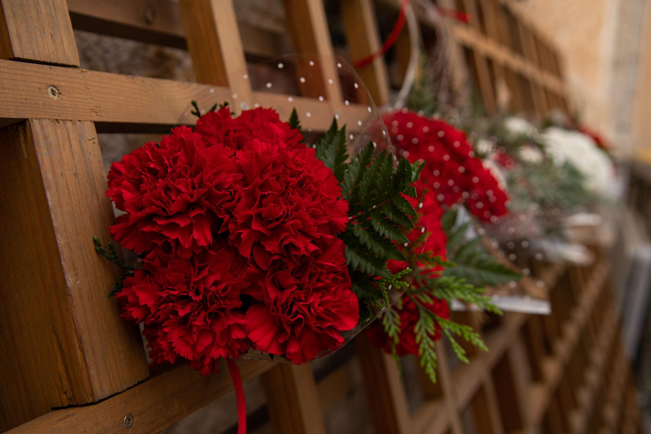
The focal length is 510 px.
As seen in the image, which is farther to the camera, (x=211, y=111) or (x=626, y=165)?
(x=626, y=165)

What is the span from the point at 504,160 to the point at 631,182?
11.2 ft

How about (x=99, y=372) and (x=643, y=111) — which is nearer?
(x=99, y=372)

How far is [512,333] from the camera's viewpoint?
1392mm

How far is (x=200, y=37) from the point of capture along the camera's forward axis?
2.07 feet

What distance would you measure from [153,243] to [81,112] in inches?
5.9

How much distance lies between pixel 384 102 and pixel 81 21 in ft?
1.81

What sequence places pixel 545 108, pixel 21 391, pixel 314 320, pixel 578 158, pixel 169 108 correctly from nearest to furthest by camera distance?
pixel 314 320
pixel 21 391
pixel 169 108
pixel 578 158
pixel 545 108

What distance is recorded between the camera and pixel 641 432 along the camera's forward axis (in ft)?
9.23

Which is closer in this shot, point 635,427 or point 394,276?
point 394,276

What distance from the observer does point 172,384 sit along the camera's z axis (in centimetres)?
50

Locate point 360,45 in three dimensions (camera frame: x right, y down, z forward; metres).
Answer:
(0.07, -0.34, 1.00)

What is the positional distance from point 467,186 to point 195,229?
45cm

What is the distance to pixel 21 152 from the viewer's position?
429 mm

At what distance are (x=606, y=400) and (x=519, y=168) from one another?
1.71m

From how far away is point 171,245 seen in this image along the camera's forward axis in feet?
1.34

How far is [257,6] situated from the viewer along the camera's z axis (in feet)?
3.63

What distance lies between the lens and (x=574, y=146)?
4.92 ft

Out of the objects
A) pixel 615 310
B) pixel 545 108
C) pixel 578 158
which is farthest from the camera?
pixel 615 310

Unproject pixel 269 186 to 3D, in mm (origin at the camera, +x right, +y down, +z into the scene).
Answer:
(-43, -24, 396)

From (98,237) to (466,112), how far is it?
0.91 m

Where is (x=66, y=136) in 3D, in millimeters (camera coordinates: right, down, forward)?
(-227, -70, 446)

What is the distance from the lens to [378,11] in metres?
1.21
